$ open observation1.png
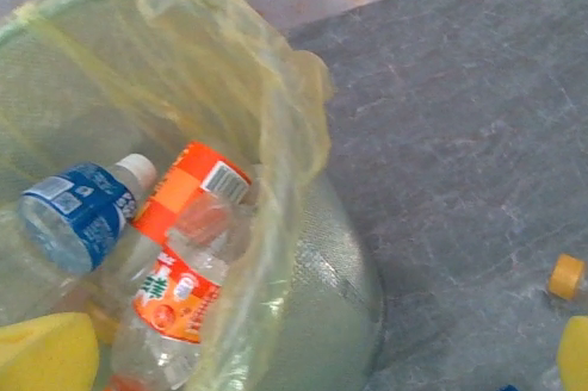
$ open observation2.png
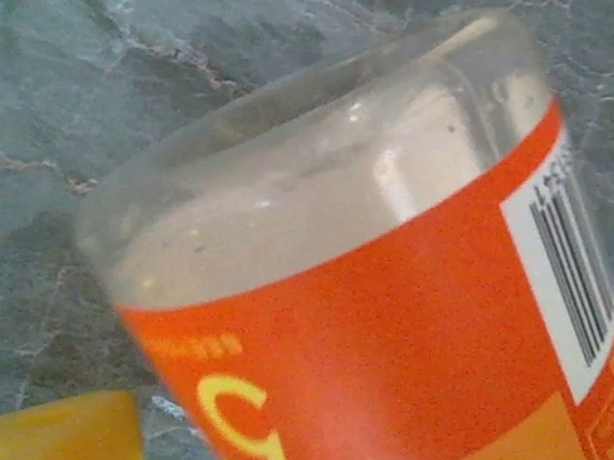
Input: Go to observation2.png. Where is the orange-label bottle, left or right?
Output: right
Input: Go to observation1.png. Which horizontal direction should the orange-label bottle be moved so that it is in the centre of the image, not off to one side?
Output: right
